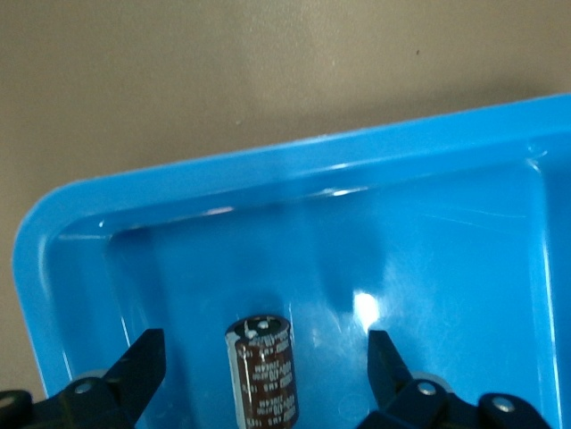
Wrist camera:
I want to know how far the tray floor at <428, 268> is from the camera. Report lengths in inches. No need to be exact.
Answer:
roughly 7 inches
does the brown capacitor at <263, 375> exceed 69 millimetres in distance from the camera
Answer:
yes
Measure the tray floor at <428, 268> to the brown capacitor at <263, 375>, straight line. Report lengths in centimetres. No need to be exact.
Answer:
roughly 9 centimetres
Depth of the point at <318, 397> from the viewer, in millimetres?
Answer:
roughly 180 millimetres
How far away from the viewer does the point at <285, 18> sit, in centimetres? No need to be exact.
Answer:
roughly 16 centimetres
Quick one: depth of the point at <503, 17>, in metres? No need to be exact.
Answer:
roughly 0.16 metres
